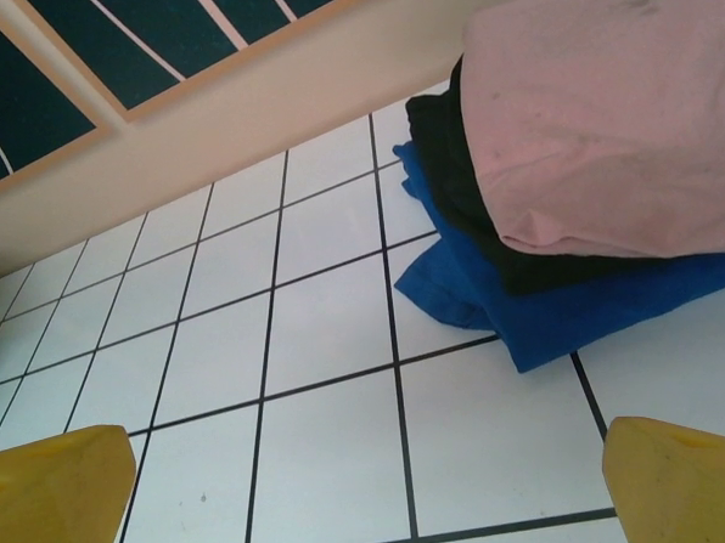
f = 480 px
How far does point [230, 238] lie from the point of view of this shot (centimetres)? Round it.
47

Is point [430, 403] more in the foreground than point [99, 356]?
Yes

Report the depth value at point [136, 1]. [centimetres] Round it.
42

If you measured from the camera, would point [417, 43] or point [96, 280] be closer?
point [417, 43]

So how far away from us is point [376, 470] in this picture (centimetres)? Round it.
26

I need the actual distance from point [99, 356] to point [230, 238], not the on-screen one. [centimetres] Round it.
16

